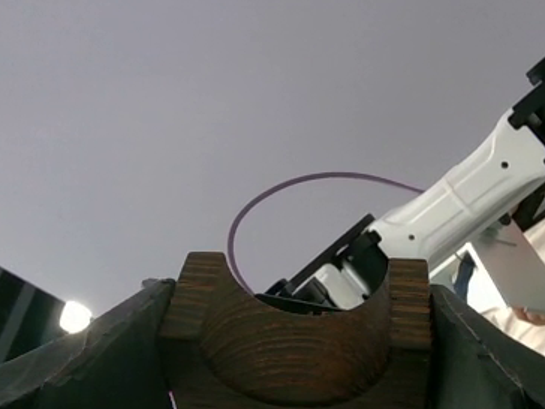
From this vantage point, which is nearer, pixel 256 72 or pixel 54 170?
pixel 256 72

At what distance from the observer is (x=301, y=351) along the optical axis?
0.134 meters

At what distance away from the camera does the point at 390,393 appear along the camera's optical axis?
127mm

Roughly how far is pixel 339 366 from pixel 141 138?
0.726 metres

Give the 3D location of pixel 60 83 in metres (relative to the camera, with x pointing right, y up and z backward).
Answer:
(-0.269, 0.154, -0.777)

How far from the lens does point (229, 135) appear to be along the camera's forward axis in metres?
0.821

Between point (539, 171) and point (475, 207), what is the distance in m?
0.067

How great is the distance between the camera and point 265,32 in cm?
74.4

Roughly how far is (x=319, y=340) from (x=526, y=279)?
0.964m

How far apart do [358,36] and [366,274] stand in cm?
32.0

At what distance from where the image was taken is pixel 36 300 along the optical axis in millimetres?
2601

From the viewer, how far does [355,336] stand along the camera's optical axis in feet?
0.439

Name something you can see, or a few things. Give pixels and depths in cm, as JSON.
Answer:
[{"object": "dark arch block", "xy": [282, 373], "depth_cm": 13.2}]

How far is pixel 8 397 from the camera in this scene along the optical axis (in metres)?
0.076

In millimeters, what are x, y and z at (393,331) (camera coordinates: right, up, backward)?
(26, -28, -126)

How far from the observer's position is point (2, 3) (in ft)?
2.370

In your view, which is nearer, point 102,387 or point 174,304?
point 102,387

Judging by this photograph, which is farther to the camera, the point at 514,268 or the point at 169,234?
the point at 514,268
